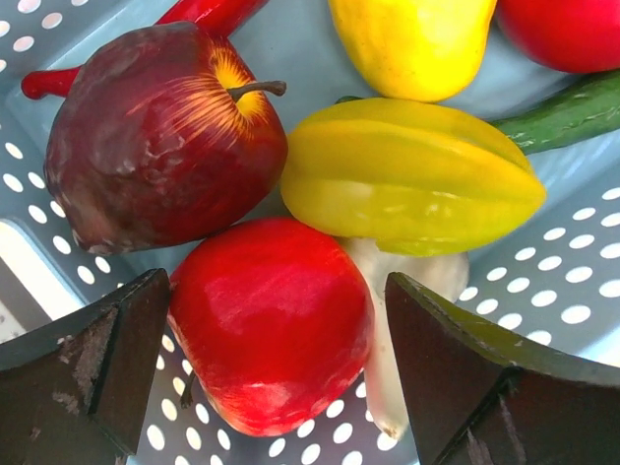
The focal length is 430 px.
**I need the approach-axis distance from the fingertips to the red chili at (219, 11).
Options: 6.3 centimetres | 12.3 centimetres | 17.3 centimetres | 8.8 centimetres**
8.8 centimetres

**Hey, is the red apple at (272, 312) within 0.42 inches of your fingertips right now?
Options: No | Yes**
No

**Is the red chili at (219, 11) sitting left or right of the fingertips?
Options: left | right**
left

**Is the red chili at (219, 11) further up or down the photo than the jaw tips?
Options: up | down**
up

